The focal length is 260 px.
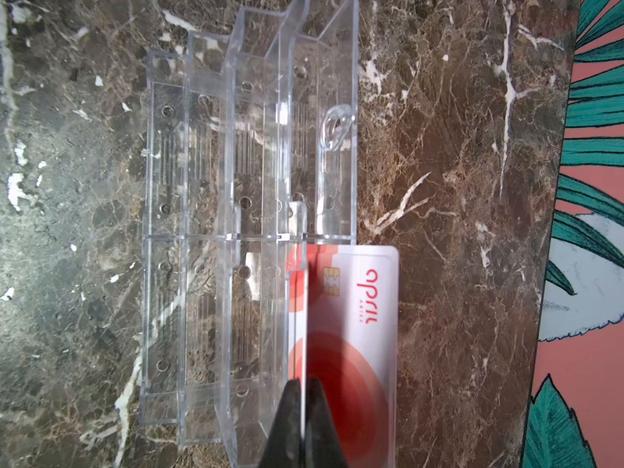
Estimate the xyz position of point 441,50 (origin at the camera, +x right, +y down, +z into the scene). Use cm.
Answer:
(12.0, -16.0, 25.7)

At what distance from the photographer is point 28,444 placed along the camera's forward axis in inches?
5.71

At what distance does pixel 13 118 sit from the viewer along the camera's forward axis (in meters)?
0.15

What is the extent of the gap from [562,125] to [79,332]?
0.48 meters

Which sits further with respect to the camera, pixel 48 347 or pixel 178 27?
pixel 178 27

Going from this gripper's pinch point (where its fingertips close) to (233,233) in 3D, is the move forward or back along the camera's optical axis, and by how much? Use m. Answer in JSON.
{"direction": "forward", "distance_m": 0.096}

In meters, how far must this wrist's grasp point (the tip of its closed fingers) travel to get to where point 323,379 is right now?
0.02

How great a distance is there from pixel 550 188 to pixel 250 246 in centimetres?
32.9

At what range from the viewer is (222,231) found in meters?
0.19

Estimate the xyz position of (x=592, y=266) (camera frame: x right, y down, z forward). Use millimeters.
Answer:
(297, 32, 292)

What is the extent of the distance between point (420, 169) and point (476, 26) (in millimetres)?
152

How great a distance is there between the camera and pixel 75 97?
0.16 metres

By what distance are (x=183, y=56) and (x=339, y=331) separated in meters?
0.20

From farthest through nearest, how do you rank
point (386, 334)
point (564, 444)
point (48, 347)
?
point (564, 444)
point (48, 347)
point (386, 334)

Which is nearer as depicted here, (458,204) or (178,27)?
(178,27)

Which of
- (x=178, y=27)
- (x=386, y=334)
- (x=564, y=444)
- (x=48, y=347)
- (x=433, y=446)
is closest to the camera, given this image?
(x=386, y=334)

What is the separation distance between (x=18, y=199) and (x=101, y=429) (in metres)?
0.14

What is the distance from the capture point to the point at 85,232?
15.9 cm

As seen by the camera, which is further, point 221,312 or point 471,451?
point 471,451

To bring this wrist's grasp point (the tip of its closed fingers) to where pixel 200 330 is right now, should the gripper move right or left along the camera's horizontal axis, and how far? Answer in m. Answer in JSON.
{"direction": "left", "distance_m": 0.073}

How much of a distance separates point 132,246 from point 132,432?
11.4 cm

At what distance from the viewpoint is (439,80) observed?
10.04 inches

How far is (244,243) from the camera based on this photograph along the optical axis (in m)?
0.19

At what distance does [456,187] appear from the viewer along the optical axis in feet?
0.85

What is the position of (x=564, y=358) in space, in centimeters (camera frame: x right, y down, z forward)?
(27.4, 12.7, 29.5)

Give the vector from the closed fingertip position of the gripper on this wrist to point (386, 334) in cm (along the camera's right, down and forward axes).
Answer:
(3.3, -1.7, 0.7)

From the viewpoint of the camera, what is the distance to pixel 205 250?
182 mm
